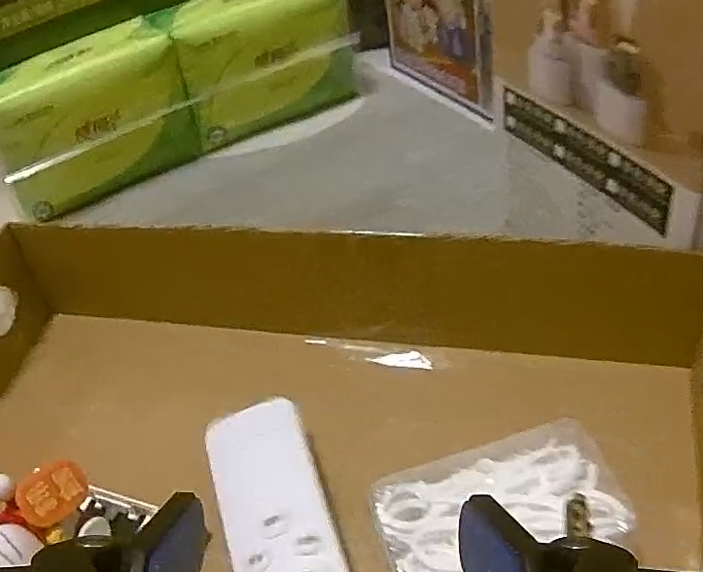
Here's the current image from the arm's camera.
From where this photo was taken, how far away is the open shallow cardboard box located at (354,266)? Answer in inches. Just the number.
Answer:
11.9
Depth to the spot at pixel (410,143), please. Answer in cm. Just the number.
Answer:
47.0
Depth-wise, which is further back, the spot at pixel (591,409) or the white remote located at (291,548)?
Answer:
spot at pixel (591,409)
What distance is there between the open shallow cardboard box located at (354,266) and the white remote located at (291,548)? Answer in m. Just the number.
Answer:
0.120
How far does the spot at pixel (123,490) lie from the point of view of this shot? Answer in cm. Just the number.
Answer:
28.0
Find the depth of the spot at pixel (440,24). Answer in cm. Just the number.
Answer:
48.0
